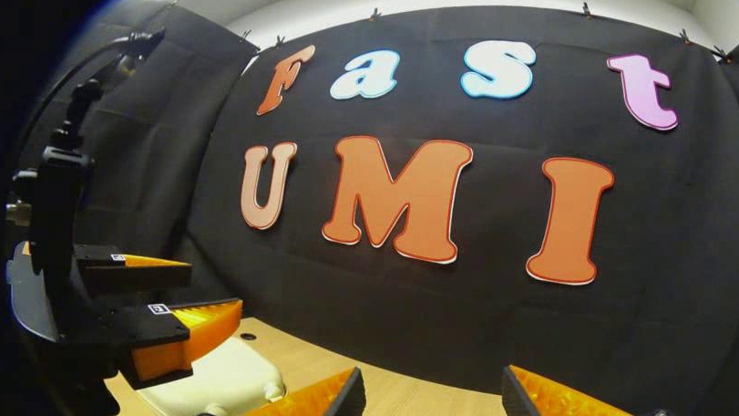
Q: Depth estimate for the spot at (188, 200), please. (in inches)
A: Its depth is about 43.8 in.
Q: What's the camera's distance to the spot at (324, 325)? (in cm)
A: Approximately 78.1 cm.
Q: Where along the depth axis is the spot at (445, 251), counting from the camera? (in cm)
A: I'd say 61.4 cm.
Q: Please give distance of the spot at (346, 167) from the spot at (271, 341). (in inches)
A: I get 24.7 in.
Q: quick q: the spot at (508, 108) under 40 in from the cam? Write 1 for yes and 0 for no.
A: 1
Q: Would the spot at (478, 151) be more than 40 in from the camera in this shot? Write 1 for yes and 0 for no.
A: 0
